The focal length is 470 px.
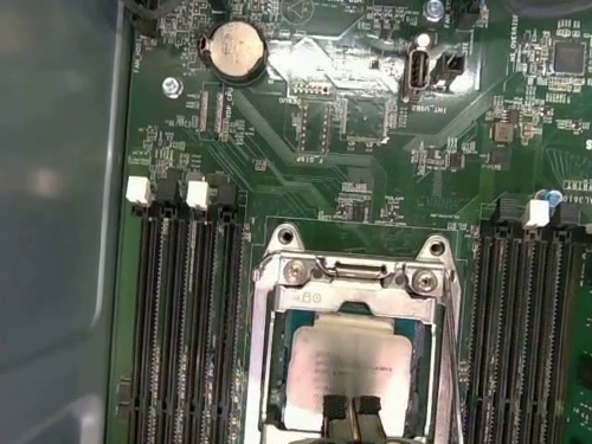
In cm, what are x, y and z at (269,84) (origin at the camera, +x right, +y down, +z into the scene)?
(-1.0, -5.1, 17.6)

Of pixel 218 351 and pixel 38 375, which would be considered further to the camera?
pixel 218 351

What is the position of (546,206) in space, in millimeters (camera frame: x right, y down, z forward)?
(83, -5, 151)

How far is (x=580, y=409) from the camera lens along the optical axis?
0.498 feet

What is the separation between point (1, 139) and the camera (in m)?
0.119

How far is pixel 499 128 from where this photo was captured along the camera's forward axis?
0.551ft

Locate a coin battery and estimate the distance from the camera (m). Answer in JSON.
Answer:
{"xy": [237, 50], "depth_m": 0.171}

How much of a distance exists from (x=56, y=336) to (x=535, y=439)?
168 mm

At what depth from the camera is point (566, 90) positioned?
169 millimetres

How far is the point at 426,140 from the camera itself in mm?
172

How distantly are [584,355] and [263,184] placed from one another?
0.418ft

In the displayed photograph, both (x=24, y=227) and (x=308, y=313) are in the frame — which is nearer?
(x=24, y=227)

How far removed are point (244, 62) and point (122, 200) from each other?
67 mm

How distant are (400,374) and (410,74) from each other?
0.344 feet

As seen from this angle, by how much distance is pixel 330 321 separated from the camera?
166 mm

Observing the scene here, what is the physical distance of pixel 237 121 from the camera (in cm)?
17.7

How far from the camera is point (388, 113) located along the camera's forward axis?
0.173 m

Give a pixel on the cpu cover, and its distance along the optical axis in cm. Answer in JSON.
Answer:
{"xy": [358, 301], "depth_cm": 16.6}
